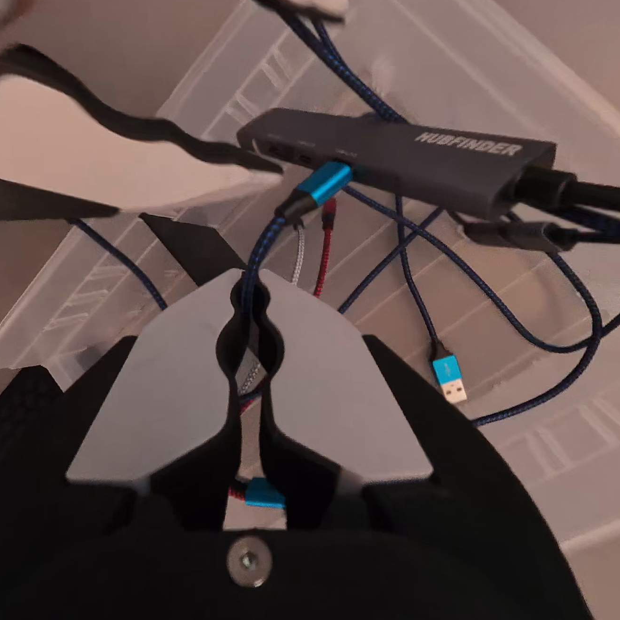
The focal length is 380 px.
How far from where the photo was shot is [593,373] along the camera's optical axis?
0.631ft

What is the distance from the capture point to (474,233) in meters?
0.184

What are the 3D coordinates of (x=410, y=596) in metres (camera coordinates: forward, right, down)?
(0.051, 0.011, 0.035)

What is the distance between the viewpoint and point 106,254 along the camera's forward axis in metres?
0.187

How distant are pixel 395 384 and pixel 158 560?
56 mm

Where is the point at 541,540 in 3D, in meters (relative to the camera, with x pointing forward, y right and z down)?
(0.063, 0.033, 0.034)

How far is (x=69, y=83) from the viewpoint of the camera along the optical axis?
0.270 ft

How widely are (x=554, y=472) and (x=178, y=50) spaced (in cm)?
30.9

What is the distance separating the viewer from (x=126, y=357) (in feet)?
0.277

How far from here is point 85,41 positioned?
25.3 centimetres

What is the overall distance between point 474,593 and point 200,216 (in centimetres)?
22.1

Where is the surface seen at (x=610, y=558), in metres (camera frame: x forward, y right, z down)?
(0.238, 0.157, 0.133)

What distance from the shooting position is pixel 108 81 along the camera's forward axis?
0.255 metres

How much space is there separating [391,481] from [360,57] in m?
0.216

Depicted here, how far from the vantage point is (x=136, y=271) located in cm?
16.7

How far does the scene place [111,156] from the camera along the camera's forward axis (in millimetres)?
92
